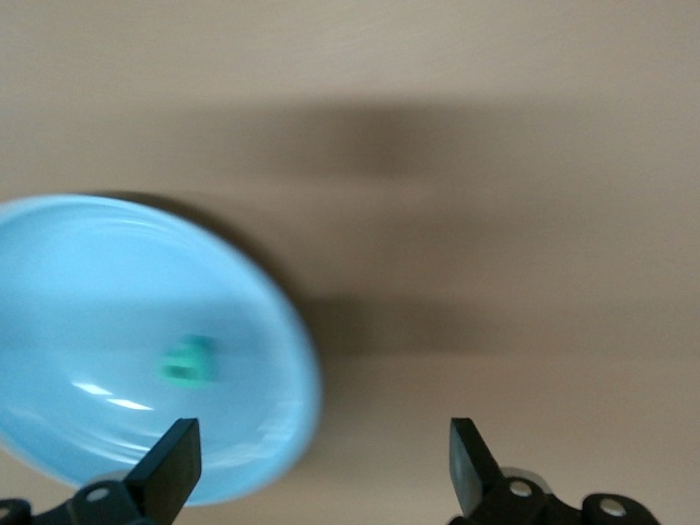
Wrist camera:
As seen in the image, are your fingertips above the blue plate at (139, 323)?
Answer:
no
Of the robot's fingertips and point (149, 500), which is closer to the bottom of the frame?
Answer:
point (149, 500)
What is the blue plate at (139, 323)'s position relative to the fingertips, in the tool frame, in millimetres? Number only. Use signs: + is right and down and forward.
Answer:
-109, -25, 73
